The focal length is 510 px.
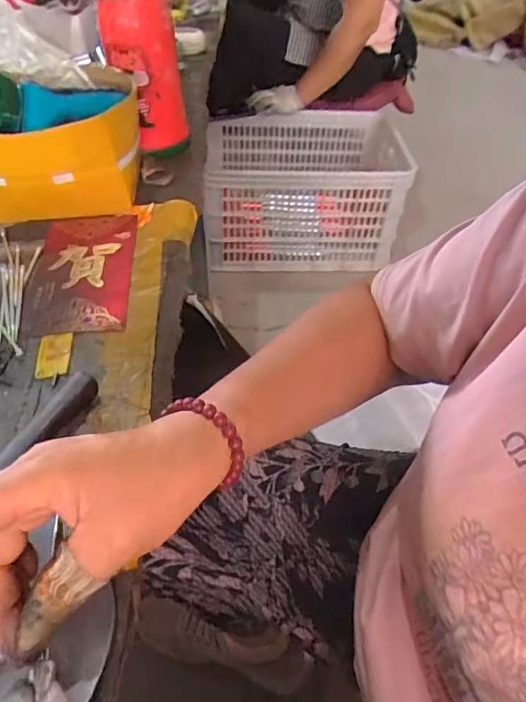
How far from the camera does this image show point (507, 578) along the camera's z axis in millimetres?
267

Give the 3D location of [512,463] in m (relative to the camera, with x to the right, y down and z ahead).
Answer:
(0.131, 0.059, 0.270)

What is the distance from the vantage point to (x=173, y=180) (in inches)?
22.65

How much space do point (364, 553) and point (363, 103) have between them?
1415mm

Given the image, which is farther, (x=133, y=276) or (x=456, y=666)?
(x=133, y=276)

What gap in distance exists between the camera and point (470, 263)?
1.041 ft

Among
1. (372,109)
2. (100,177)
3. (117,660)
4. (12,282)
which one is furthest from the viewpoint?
(372,109)

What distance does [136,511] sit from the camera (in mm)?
238

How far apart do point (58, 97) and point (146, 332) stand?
0.921ft

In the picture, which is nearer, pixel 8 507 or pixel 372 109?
pixel 8 507

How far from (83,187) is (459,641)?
0.49 meters

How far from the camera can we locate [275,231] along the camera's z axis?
1.35 meters

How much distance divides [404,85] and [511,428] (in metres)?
1.52

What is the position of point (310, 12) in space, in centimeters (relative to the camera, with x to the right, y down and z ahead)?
(13.1, -94.5, 143.3)

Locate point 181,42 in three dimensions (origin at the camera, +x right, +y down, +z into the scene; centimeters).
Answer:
(-13.2, -49.7, 82.6)

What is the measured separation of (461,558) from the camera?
286 mm

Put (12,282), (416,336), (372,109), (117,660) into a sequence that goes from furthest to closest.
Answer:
(372,109) > (12,282) > (416,336) > (117,660)

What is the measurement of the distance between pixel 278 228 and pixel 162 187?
0.80 m

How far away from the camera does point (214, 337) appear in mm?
935

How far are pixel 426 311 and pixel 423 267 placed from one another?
0.03 metres

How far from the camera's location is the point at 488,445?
0.924 ft

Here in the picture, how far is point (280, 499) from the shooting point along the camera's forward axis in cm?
46.7

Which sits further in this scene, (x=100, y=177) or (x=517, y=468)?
(x=100, y=177)
